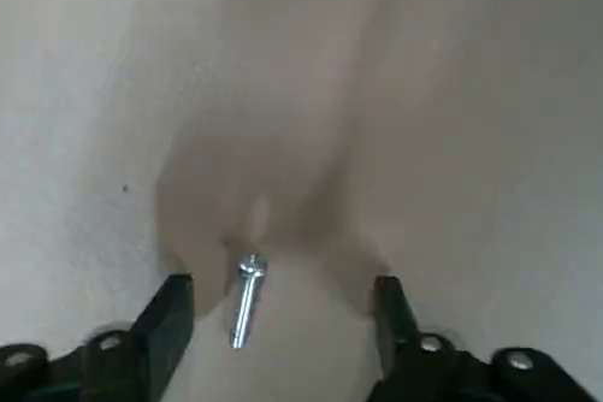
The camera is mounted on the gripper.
* **the screw left or right of hand:** left
